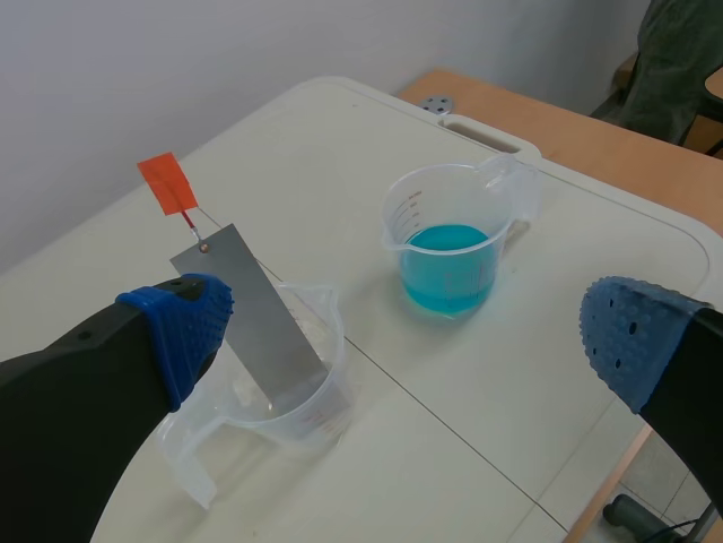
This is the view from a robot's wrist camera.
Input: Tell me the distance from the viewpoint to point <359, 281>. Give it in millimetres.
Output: Maybe 388 millimetres.
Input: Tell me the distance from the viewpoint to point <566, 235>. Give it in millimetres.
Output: Maybe 378 millimetres.
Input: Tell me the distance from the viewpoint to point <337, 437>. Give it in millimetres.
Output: Maybe 307 millimetres.
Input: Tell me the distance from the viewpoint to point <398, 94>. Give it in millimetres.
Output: Maybe 968 millimetres.
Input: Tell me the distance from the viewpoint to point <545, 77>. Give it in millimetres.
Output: Maybe 1381 millimetres.
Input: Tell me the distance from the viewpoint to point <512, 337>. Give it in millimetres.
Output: Maybe 330 millimetres.
